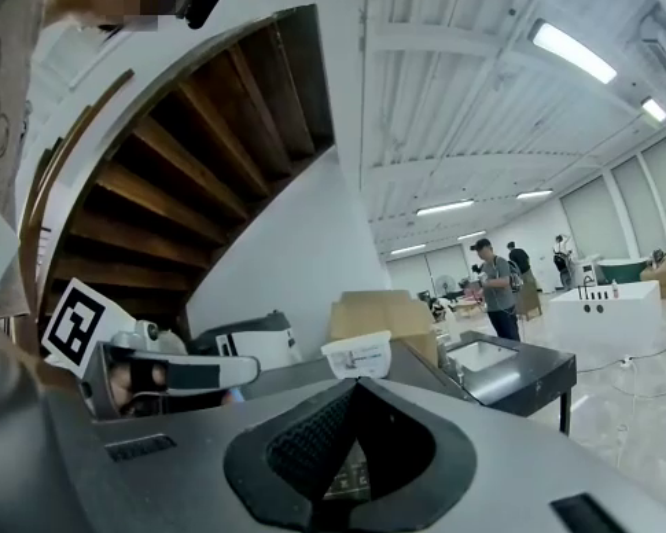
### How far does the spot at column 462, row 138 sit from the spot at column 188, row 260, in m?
approximately 3.18 metres

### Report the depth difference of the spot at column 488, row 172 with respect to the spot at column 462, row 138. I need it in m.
approximately 0.76 metres

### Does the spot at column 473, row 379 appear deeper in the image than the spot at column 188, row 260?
nope

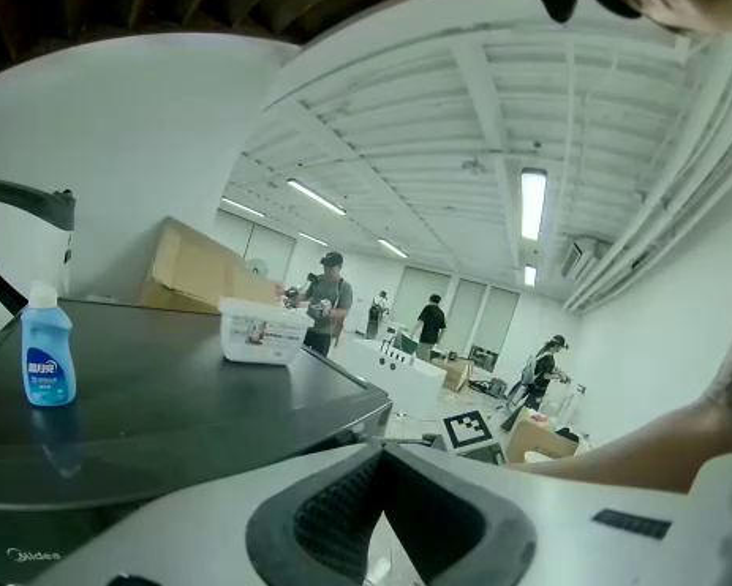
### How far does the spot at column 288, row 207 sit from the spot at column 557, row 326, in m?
approximately 5.75 metres

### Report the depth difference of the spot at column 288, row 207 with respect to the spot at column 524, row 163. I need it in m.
approximately 3.05 metres

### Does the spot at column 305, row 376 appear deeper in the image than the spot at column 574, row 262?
nope

